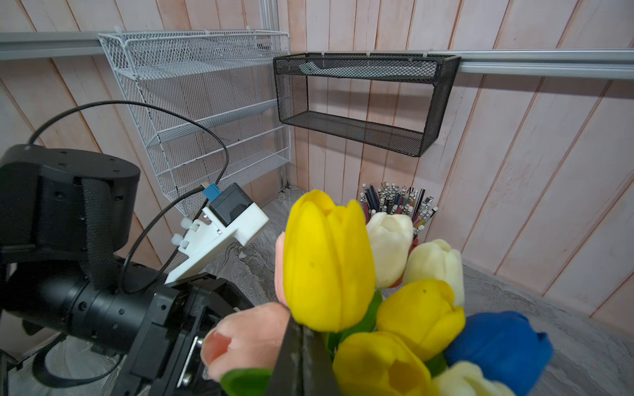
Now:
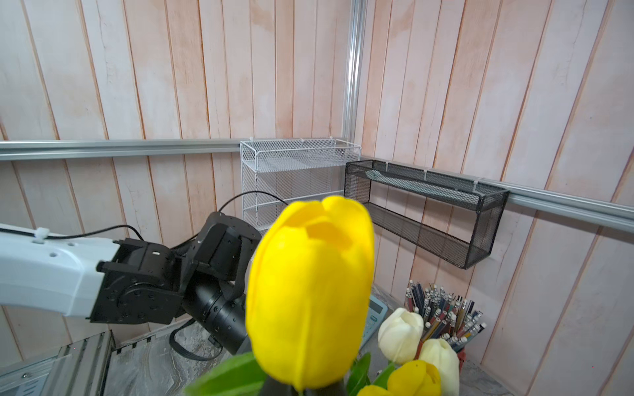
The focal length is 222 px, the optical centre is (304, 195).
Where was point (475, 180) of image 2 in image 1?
[424, 53]
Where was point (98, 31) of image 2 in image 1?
out of view
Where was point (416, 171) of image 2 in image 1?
[358, 54]
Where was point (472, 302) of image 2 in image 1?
[423, 190]
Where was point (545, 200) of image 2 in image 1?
[494, 61]
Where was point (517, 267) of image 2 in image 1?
[459, 146]
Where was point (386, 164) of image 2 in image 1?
[322, 55]
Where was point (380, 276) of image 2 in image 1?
[329, 190]
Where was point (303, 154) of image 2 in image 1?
[211, 51]
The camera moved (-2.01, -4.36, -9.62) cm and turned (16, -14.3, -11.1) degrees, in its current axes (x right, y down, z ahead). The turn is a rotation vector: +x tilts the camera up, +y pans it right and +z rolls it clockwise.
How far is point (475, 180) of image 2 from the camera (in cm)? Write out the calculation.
Match in image 1: (424, 53)
Lens distortion: small, but non-square pixels can throw off triangulation
Depth by eye ≈ 45.3 cm
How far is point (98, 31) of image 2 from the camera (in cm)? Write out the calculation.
Match in image 1: out of view, so can't triangulate
Depth by eye ≈ 43.5 cm
